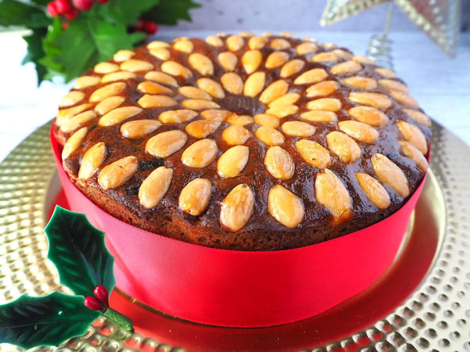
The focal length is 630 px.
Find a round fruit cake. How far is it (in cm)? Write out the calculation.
Pixel: (244, 139)
Opposite edges: (56, 133), (425, 148)
Size in the image = sqrt((425 - 56)^2 + (148 - 133)^2) = 369 px
Physical size ≈ 16.0 cm
Depth = focal length * physical size / size in the image = 630 * 16.0 / 369 = 27.3 cm
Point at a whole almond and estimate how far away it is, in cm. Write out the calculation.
Pixel: (237, 207)
Opposite edges: (228, 229), (246, 184)
Size in the image = sqrt((246 - 228)^2 + (229 - 184)^2) = 48 px
Physical size ≈ 1.9 cm
Depth = focal length * physical size / size in the image = 630 * 1.9 / 48 = 24.9 cm
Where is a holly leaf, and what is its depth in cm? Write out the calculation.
Pixel: (79, 252)
Opposite edges: (55, 206), (109, 291)
Size in the image = sqrt((109 - 55)^2 + (291 - 206)^2) = 101 px
Physical size ≈ 4.0 cm
Depth = focal length * physical size / size in the image = 630 * 4.0 / 101 = 25.0 cm
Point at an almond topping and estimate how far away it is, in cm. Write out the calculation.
Pixel: (333, 195)
Opposite edges: (320, 171), (346, 219)
Size in the image = sqrt((346 - 320)^2 + (219 - 171)^2) = 55 px
Physical size ≈ 2.2 cm
Depth = focal length * physical size / size in the image = 630 * 2.2 / 55 = 25.2 cm
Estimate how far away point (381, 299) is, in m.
0.28
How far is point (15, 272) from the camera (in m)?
0.29
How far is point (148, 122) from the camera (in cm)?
27.6
